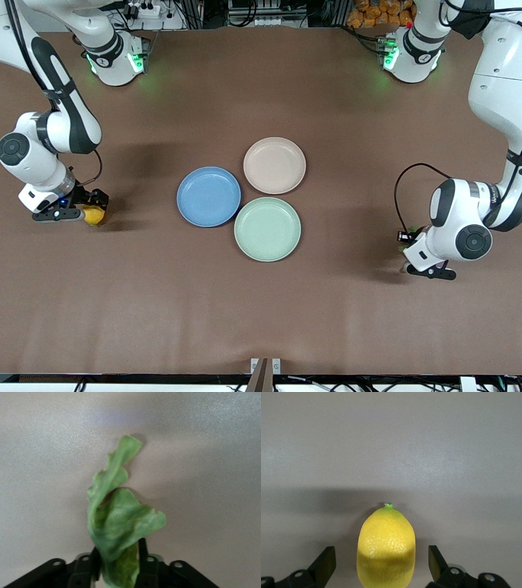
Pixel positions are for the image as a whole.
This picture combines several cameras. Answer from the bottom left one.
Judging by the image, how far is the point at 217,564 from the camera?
6.78 inches

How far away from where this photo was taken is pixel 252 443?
12.5cm

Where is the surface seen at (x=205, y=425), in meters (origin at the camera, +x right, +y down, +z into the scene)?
(0.056, -0.051, 0.120)

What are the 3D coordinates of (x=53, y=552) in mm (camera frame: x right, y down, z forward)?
(-86, 66, 171)

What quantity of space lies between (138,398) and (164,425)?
2.8 centimetres

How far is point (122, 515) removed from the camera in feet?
0.426

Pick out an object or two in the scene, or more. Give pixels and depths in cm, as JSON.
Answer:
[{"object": "green lettuce", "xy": [118, 519], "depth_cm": 12.9}]

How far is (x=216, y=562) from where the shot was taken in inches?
6.74

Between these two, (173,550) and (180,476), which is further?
(173,550)

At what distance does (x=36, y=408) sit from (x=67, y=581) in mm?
127

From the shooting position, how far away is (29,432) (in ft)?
0.410

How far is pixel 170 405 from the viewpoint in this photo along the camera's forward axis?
11.6cm

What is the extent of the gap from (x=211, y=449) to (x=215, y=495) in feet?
0.137

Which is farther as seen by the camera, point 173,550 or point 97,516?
point 173,550

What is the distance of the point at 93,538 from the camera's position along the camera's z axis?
0.416 feet

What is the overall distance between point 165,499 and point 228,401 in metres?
0.088

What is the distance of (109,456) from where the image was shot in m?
0.129

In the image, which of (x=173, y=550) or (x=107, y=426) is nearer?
(x=107, y=426)
